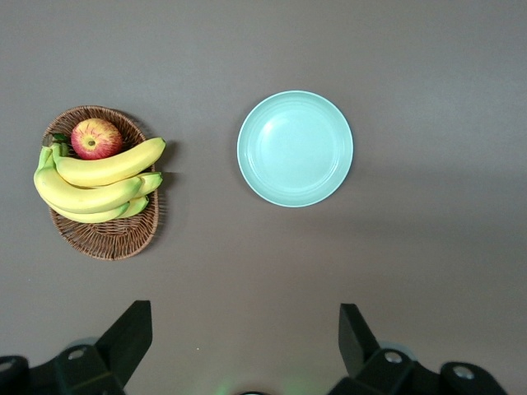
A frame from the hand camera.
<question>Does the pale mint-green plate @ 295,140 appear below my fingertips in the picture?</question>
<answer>No</answer>
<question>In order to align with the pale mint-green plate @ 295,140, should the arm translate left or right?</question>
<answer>Right</answer>
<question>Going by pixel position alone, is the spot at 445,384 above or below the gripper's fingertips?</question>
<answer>Below</answer>
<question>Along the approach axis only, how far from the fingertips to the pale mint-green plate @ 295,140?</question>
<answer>16.3 inches</answer>
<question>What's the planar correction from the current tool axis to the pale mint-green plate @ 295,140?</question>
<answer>2.4 inches right, 5.3 inches up</answer>
